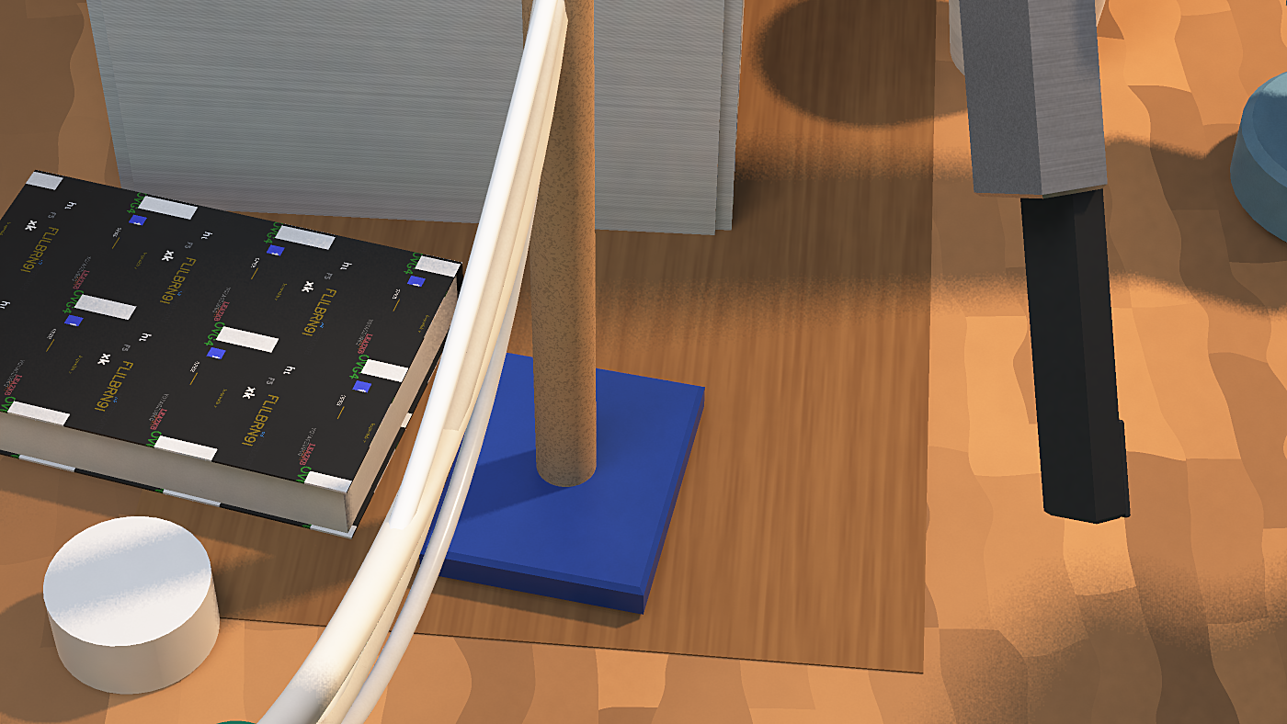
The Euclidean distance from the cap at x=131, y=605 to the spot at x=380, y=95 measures 244 millimeters.
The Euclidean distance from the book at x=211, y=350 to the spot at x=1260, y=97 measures 453 millimeters.
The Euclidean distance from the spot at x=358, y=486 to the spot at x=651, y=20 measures 213 millimeters.
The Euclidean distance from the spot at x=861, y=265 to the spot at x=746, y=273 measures 48 millimeters.
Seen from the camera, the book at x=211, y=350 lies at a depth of 987 millimeters.
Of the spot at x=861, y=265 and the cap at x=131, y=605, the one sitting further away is the spot at x=861, y=265.
